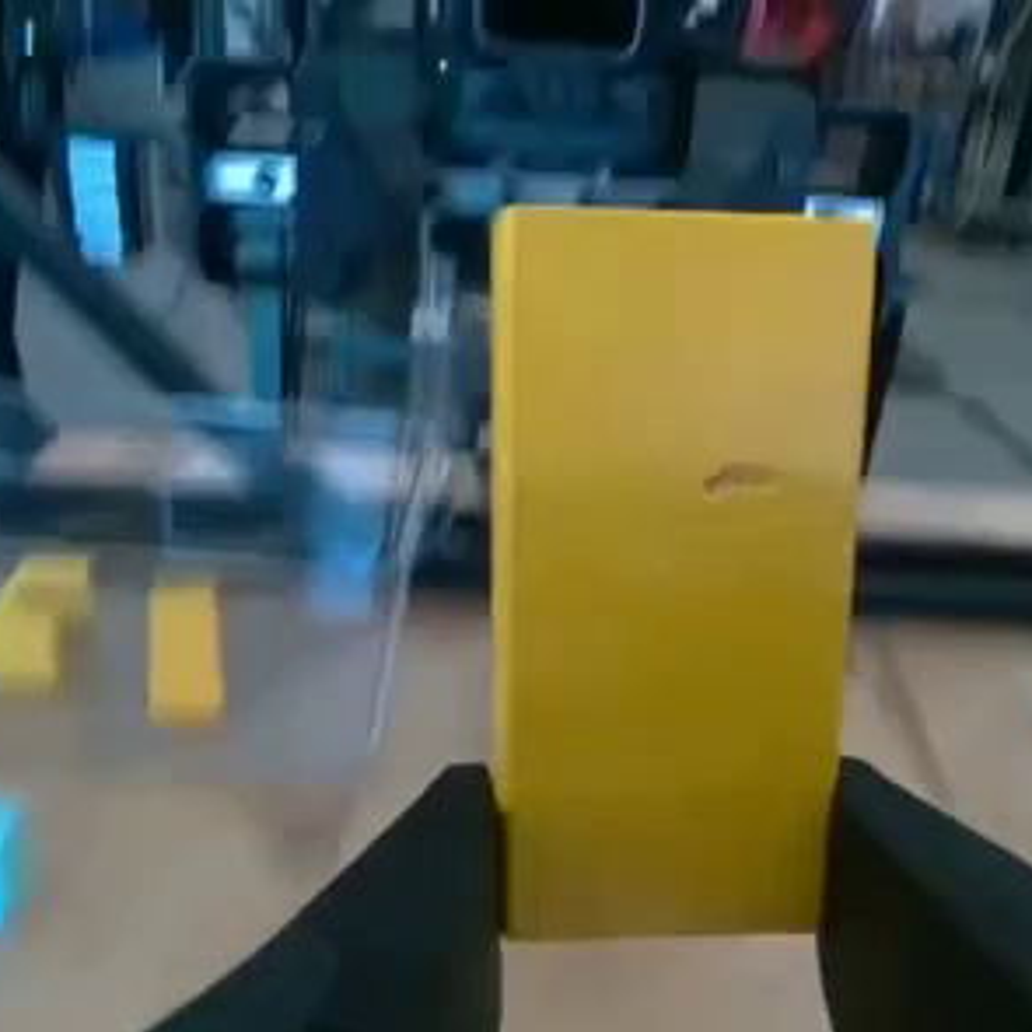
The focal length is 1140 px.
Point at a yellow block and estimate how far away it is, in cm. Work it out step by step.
Location: (683, 320)
Edges: (683, 215), (683, 932)
Apparent size = 932 - 215 = 717 px
Actual size ≈ 5.9 cm
Distance from the camera = focal length · actual size / apparent size = 1140 · 5.9 / 717 = 9.4 cm
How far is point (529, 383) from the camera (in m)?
0.090
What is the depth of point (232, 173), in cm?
29.1
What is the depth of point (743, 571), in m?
0.093
